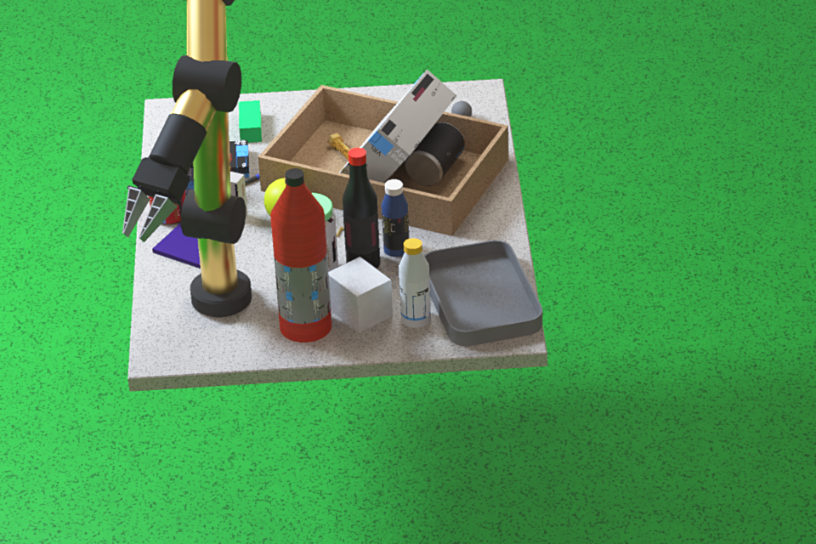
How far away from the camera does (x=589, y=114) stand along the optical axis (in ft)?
19.34

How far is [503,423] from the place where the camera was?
4.97 m

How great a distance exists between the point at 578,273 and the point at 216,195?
155.1 cm

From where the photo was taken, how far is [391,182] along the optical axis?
417.6 cm

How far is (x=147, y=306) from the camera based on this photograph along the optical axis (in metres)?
4.14

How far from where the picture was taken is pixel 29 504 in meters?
4.82

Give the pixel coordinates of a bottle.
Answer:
[414, 286]

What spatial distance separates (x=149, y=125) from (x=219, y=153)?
2.199 ft

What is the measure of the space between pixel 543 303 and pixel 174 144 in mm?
1721

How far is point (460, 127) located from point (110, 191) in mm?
1471

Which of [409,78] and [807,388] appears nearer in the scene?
[807,388]

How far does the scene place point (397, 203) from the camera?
417.3 centimetres

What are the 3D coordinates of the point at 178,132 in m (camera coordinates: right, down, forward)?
(-0.353, -0.215, 3.729)

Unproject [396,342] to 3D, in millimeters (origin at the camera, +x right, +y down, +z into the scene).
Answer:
(-19, 117, 4041)

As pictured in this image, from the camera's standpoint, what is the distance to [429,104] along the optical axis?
434.6cm

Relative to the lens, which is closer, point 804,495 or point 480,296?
point 480,296

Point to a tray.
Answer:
(483,293)

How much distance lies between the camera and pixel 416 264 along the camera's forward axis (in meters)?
4.00

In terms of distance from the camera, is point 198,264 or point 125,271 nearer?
point 198,264
